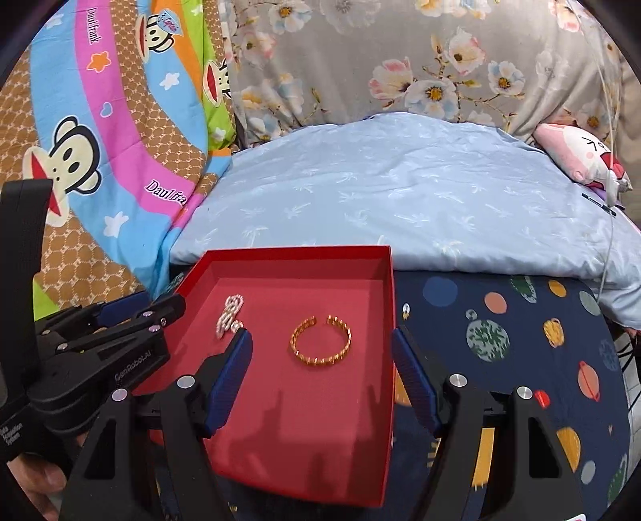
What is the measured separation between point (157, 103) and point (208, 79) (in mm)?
273

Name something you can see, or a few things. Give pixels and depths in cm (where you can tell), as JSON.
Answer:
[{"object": "red tray", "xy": [385, 305]}, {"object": "pearl hair clip", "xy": [229, 315], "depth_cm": 27.0}, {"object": "twisted gold bangle", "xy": [321, 341]}]

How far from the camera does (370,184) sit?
434 mm

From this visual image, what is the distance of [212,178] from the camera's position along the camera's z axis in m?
0.551

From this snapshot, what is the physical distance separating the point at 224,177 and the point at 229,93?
0.418 m

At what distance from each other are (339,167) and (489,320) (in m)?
0.449

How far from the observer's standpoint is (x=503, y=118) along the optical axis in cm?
65.3

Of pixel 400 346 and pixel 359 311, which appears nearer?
pixel 400 346

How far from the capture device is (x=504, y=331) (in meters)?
0.204

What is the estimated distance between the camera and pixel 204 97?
625 millimetres

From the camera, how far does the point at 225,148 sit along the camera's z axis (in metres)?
0.735

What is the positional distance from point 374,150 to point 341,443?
0.676m

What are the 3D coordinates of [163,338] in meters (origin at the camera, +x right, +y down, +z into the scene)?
(-0.080, 0.035, 0.103)

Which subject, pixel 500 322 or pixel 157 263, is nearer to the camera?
pixel 500 322

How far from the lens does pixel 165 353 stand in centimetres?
10.2

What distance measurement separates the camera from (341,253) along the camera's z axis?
283 millimetres

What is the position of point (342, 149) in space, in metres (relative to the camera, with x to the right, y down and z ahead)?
(0.059, -0.350, 0.663)

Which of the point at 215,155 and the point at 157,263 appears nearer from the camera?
the point at 157,263
